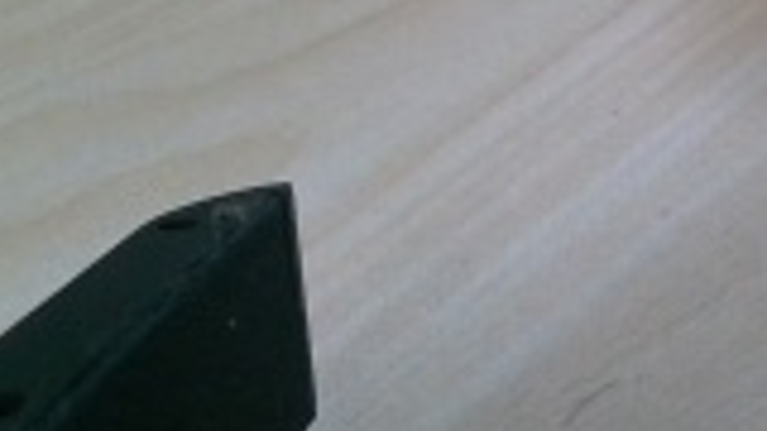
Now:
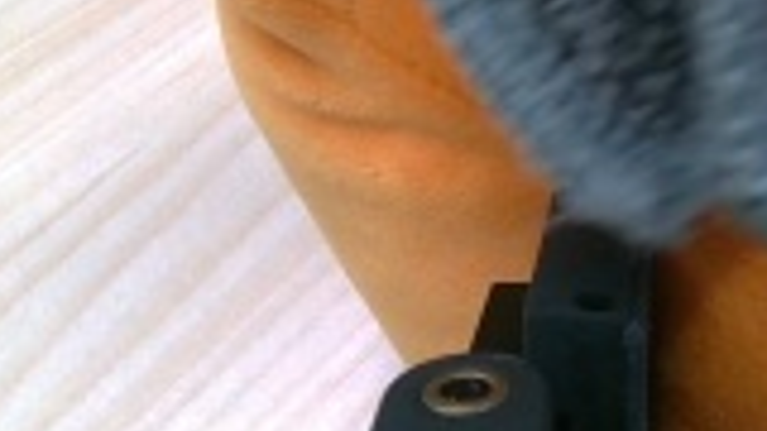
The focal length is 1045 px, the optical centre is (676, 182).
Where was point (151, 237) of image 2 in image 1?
out of view
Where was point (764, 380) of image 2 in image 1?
out of view
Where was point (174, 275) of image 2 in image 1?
out of view
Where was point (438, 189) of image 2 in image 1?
out of view
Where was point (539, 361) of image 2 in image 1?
on the gripper
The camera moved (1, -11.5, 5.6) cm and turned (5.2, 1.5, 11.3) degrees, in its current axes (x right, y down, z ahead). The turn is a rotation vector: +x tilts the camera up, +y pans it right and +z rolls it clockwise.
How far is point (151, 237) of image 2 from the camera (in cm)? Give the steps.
Match in image 1: out of view, so can't triangulate
Estimated depth ≈ 19.0 cm
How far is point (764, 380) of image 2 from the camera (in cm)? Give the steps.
Match in image 1: out of view, so can't triangulate
Estimated depth ≈ 8.2 cm
